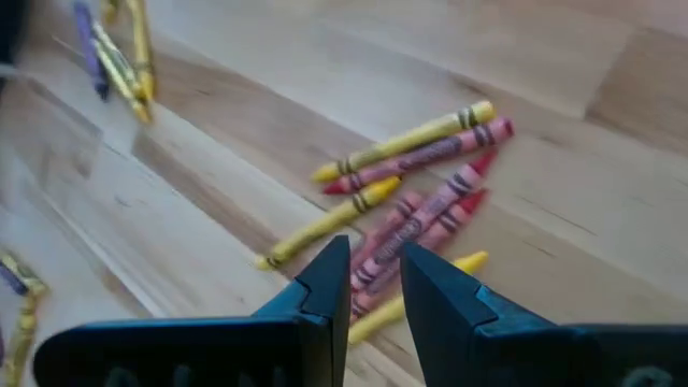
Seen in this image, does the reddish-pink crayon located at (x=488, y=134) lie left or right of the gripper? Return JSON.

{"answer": "right"}

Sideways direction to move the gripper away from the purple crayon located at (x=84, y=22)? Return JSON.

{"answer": "right"}

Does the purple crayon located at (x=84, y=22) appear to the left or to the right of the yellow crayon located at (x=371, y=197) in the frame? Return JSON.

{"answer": "left"}

